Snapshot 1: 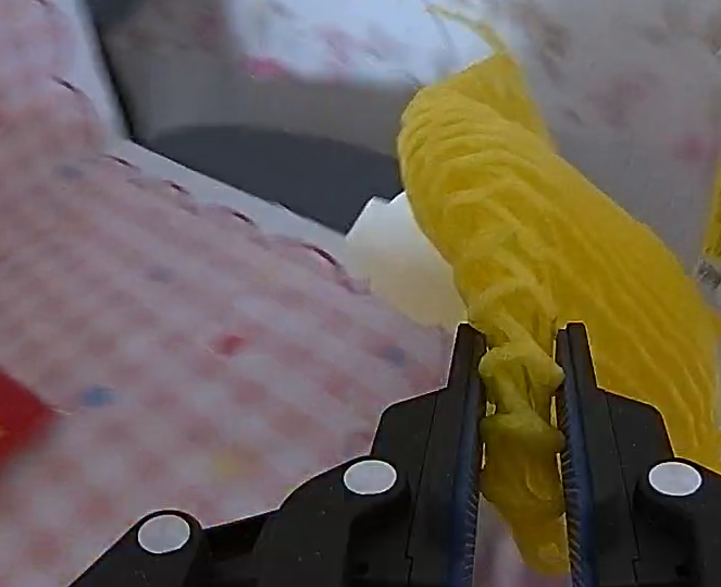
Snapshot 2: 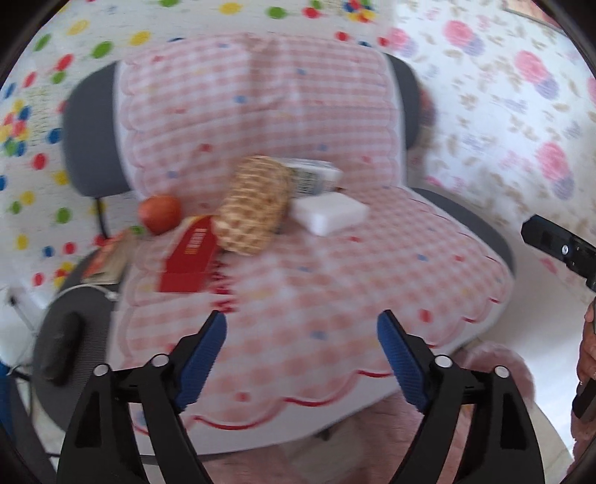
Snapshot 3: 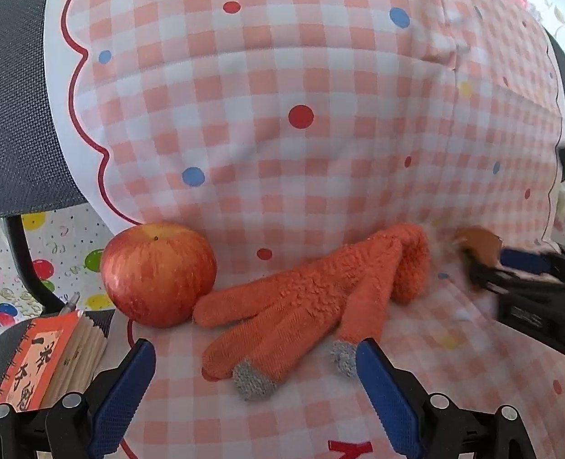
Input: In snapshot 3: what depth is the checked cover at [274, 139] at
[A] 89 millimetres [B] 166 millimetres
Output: [B] 166 millimetres
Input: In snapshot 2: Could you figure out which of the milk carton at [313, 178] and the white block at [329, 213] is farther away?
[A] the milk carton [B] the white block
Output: [A] the milk carton
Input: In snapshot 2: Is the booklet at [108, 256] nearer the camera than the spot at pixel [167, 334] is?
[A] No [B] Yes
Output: [A] No
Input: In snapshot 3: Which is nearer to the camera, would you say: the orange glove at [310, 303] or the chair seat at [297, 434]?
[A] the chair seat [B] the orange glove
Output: [A] the chair seat
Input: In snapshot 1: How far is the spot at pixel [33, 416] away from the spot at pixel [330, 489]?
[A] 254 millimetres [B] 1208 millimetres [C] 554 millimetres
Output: [A] 254 millimetres
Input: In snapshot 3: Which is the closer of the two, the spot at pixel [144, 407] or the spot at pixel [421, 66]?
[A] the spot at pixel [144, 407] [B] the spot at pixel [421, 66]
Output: [A] the spot at pixel [144, 407]
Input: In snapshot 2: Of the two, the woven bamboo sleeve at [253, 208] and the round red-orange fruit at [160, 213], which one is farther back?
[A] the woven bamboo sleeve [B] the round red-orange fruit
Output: [B] the round red-orange fruit
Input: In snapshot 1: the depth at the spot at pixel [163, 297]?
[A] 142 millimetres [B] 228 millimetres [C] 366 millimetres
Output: [C] 366 millimetres
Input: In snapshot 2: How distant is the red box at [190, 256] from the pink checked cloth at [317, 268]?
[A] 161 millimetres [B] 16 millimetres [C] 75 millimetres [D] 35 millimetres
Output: [A] 161 millimetres
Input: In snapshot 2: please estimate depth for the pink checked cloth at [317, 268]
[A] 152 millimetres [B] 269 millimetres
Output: [B] 269 millimetres
